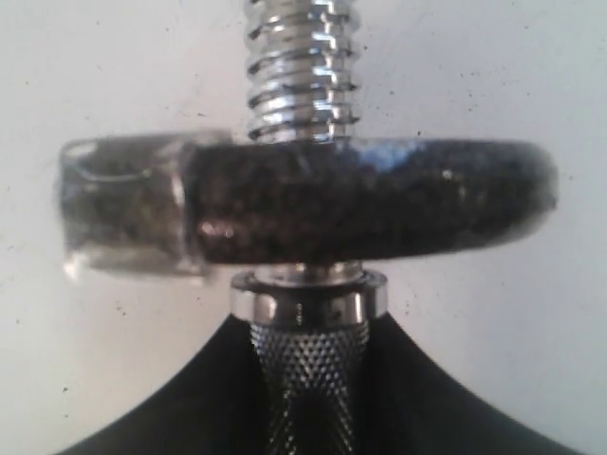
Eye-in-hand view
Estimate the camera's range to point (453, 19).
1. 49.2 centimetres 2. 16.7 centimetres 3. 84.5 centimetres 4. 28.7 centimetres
2
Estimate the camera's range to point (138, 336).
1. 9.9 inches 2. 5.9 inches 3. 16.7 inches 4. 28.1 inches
2
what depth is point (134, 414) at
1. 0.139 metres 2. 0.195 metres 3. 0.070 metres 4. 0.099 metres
3
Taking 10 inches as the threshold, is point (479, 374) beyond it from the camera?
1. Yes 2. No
2
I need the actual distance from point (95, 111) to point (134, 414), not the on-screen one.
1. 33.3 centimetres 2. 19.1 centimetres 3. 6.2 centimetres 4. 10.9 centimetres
4
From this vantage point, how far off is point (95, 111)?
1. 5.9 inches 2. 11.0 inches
1
